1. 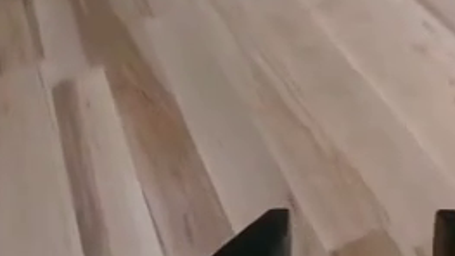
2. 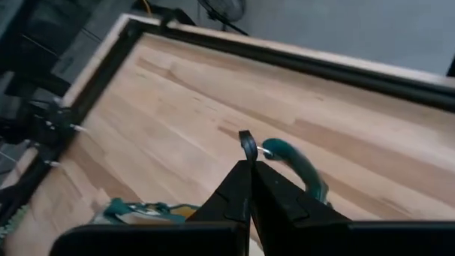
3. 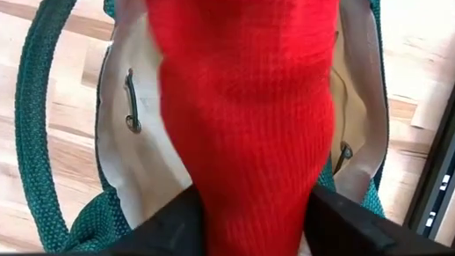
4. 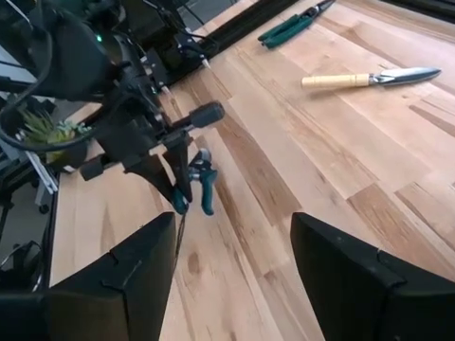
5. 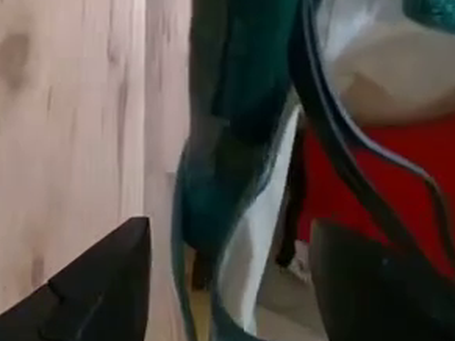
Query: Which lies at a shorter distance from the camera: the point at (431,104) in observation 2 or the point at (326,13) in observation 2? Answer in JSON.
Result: {"estimate": "point at (431,104) in observation 2"}
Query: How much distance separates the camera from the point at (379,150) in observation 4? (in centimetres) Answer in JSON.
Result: {"estimate_cm": 38.0}
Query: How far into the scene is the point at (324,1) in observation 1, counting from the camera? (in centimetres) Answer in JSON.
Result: {"estimate_cm": 50.0}
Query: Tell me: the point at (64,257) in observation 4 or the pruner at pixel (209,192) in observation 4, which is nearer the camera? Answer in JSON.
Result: {"estimate": "pruner at pixel (209,192) in observation 4"}
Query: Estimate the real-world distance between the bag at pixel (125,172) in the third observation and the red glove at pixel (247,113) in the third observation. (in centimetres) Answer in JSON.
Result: {"estimate_cm": 7.1}
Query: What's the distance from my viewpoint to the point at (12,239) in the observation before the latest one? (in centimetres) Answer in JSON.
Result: {"estimate_cm": 213.7}
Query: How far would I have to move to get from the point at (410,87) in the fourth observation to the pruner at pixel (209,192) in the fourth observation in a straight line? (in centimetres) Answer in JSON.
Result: {"estimate_cm": 29.9}
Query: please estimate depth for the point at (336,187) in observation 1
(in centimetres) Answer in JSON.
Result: {"estimate_cm": 35.3}
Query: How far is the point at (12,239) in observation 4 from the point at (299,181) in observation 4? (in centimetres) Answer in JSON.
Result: {"estimate_cm": 244.5}
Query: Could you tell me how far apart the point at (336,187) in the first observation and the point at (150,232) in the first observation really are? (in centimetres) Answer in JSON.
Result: {"estimate_cm": 12.0}
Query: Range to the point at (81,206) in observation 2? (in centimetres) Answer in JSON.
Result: {"estimate_cm": 51.8}
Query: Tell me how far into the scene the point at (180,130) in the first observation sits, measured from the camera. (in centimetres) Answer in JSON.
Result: {"estimate_cm": 42.0}
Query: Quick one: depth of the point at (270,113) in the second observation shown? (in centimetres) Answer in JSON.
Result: {"estimate_cm": 38.0}
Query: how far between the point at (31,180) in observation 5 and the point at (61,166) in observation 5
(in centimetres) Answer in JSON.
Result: {"estimate_cm": 1.5}
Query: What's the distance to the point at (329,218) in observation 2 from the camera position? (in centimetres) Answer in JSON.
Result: {"estimate_cm": 5.8}
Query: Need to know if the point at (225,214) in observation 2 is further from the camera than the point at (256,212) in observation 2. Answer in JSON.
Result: {"estimate": false}
